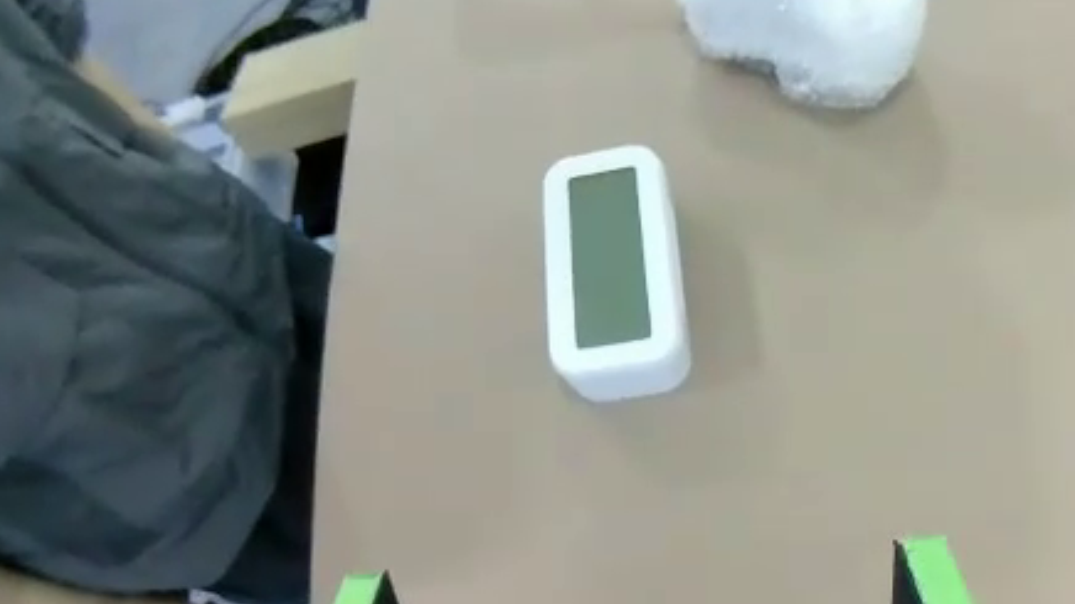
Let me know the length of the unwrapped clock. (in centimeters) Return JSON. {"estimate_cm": 14.1}
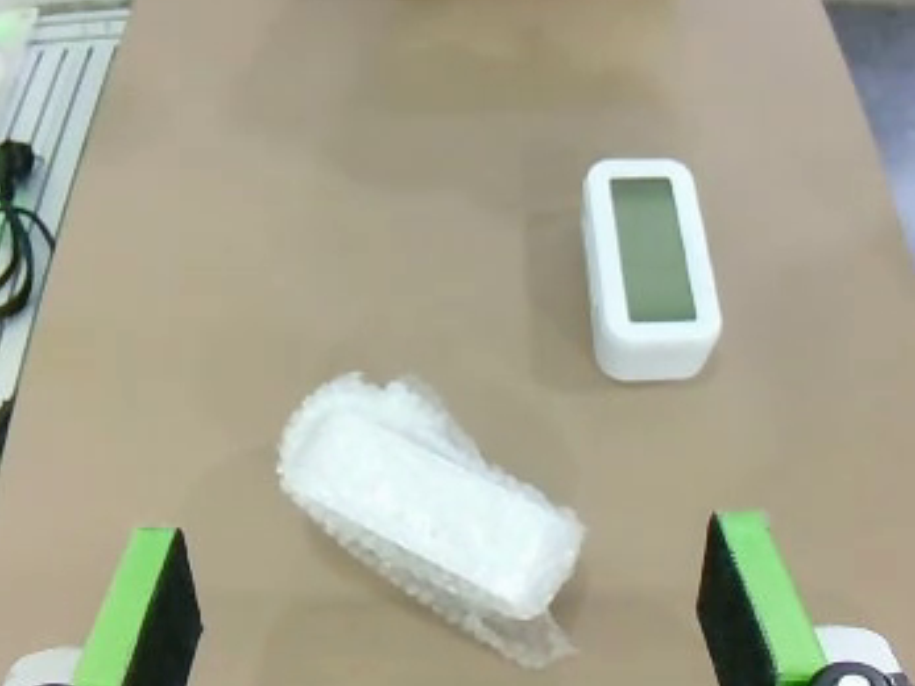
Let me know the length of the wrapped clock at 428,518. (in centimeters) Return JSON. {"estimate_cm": 15.6}
